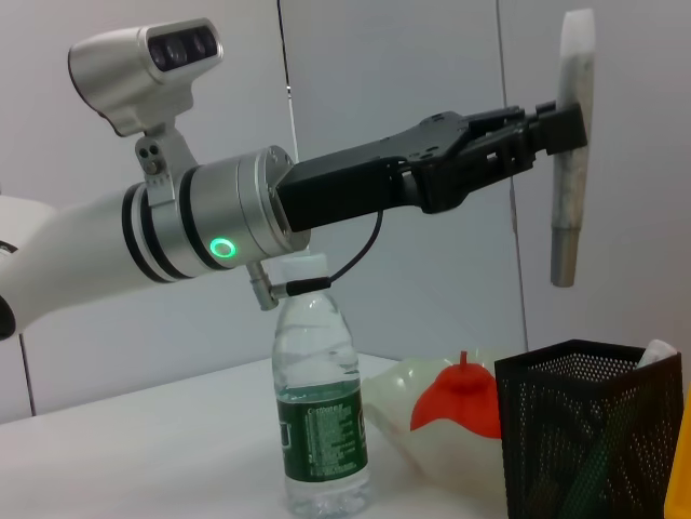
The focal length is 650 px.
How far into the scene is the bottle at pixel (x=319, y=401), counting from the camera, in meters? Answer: 0.429 m.
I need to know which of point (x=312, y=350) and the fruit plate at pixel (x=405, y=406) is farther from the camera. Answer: The fruit plate at pixel (x=405, y=406) is the more distant one.
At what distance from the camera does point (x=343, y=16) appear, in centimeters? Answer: Roughly 82.3 cm.
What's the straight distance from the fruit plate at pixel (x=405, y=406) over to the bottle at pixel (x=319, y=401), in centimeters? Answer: They're about 15.7 cm apart.
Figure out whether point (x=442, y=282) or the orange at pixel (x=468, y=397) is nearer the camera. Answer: The orange at pixel (x=468, y=397) is nearer the lens.
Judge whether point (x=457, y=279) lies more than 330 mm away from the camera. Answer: yes
